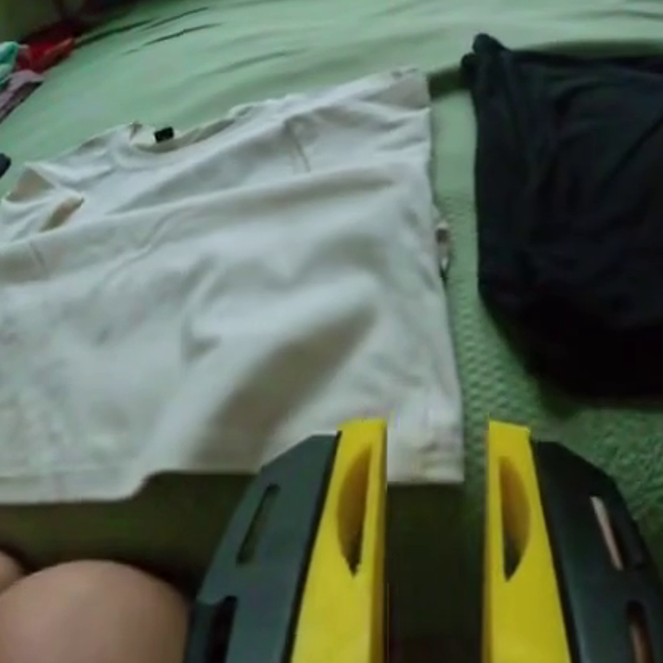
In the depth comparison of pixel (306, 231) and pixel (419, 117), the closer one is pixel (306, 231).
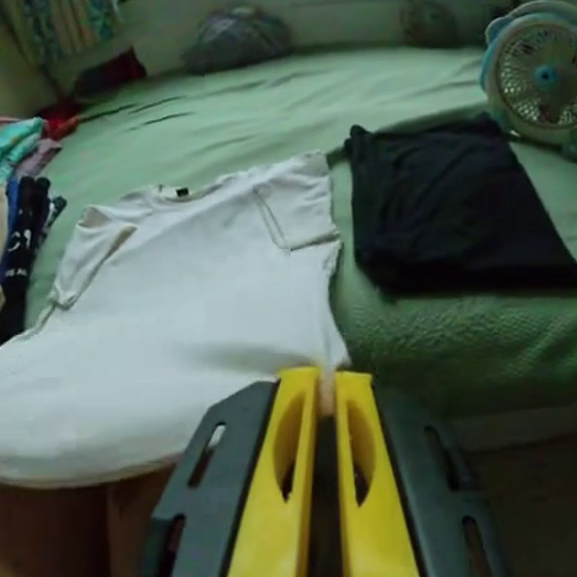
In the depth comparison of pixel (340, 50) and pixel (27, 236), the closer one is pixel (27, 236).
